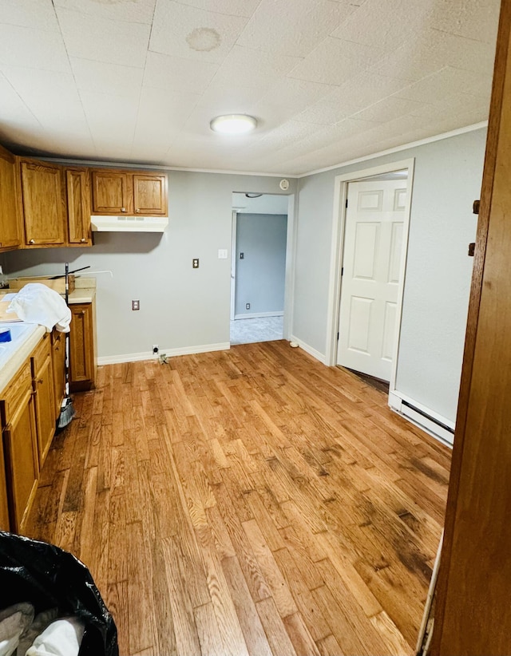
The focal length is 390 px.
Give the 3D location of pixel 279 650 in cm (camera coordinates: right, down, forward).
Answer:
(9, 120, 143)

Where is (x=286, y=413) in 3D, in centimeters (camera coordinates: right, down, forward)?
(27, 74, 333)

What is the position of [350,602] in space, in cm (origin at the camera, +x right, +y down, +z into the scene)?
(40, 116, 162)

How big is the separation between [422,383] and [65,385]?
9.69 feet

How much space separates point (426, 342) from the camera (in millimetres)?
3064

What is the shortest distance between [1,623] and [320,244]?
4.14m

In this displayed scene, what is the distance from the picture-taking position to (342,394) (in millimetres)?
3730

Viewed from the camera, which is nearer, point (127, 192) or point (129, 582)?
point (129, 582)

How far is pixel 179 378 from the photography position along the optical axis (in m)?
4.03

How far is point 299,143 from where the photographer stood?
10.0 ft

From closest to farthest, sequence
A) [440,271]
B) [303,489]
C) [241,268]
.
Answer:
[303,489] < [440,271] < [241,268]

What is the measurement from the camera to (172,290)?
4562 millimetres

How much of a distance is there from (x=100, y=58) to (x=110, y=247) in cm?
276

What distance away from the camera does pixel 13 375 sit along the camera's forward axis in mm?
1729

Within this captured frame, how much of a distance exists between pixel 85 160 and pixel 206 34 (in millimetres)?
3074

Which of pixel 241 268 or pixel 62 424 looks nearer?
pixel 62 424

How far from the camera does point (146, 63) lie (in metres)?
1.62

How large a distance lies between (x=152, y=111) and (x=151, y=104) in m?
0.14

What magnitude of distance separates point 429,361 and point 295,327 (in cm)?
237

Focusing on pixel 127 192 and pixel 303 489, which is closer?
pixel 303 489

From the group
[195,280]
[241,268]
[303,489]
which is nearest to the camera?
[303,489]

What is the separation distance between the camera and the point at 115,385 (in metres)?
3.82

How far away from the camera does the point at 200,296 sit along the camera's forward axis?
15.5 ft
